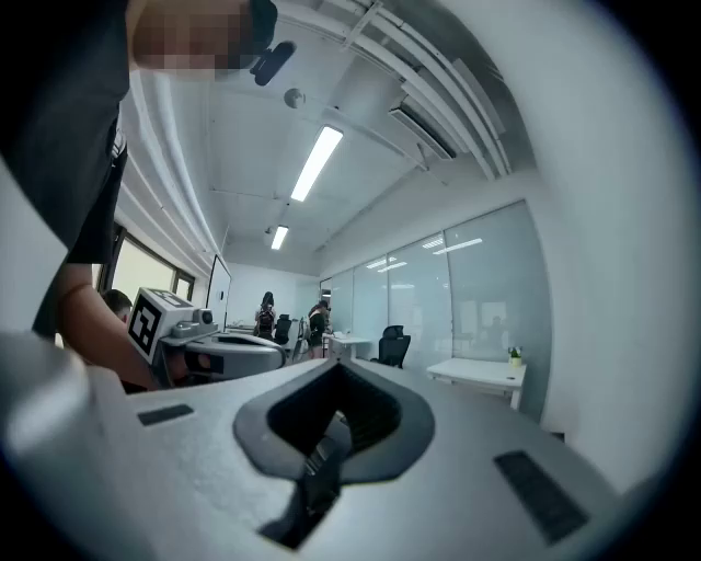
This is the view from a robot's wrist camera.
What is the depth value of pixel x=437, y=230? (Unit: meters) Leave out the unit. 2.10
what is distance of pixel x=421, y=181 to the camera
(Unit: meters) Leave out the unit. 2.38
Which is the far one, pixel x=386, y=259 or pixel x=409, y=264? pixel x=386, y=259
